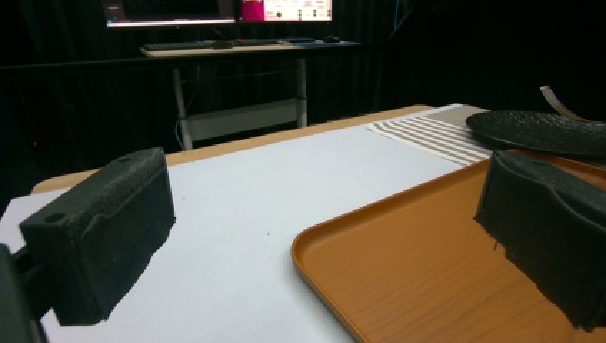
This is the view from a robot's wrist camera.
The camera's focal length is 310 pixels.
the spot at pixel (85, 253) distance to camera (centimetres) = 6.0
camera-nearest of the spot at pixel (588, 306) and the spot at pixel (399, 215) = spot at pixel (588, 306)
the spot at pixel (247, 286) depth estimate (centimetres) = 22.5
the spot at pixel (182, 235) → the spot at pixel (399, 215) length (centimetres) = 20.6
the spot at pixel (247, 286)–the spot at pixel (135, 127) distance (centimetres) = 174.4
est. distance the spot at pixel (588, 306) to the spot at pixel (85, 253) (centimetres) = 10.2
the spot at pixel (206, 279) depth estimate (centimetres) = 23.1
